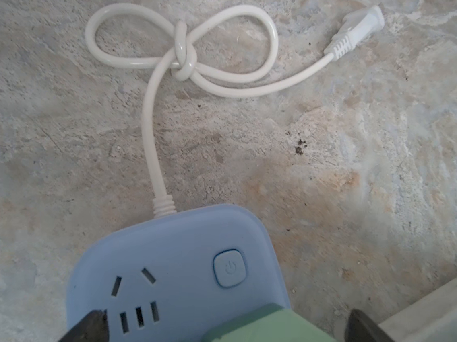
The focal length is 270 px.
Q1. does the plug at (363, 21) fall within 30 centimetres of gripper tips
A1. yes

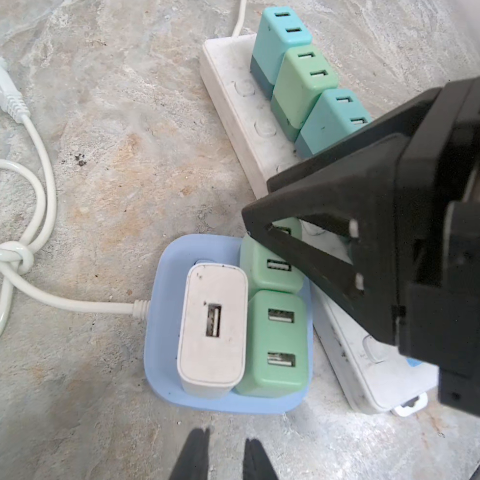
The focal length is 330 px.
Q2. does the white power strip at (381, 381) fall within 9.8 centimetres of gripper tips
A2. no

